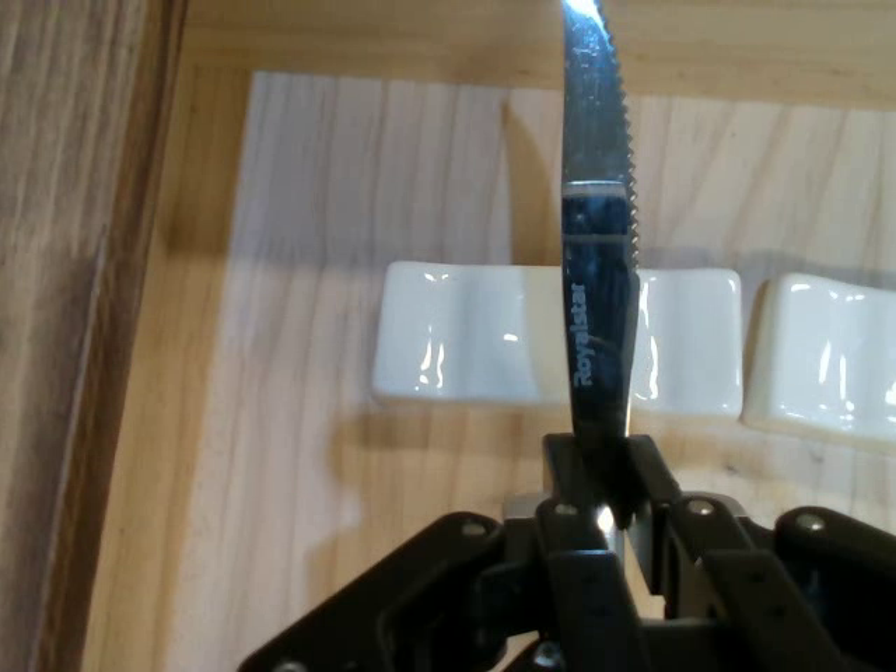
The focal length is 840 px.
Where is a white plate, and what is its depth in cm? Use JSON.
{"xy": [471, 335], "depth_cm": 24.8}
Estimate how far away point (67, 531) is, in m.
0.167
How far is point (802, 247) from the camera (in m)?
0.258
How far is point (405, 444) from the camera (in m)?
0.266
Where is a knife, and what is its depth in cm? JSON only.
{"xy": [598, 185], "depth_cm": 16.8}
